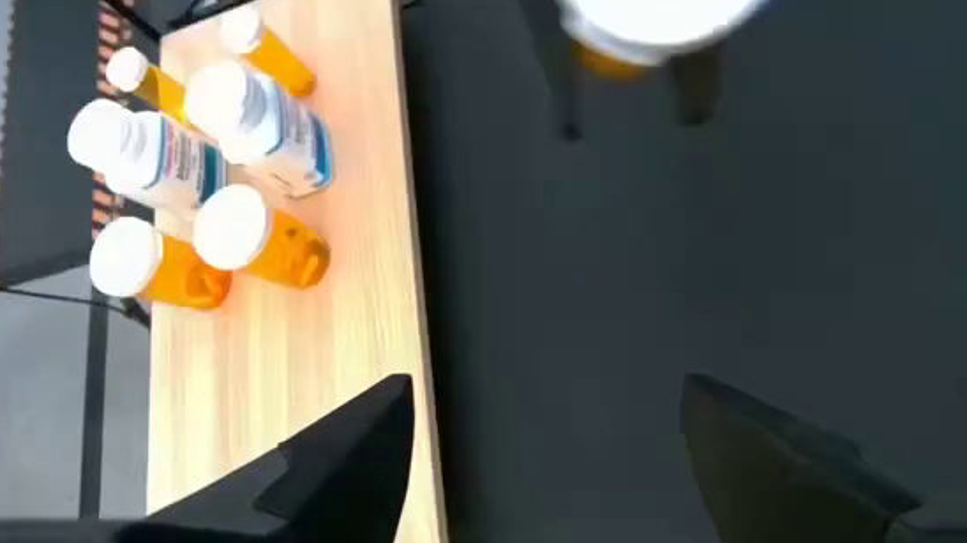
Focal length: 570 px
[request] Hooking the white cap at 127,244 and towing it leftward across the picture would take it which way, away from the centre or toward the centre?
[reply] Away from the centre
[request] After rotating the image 180 degrees, would the bottle at 269,133 be shown lower than the white cap at 127,244?
[reply] Yes
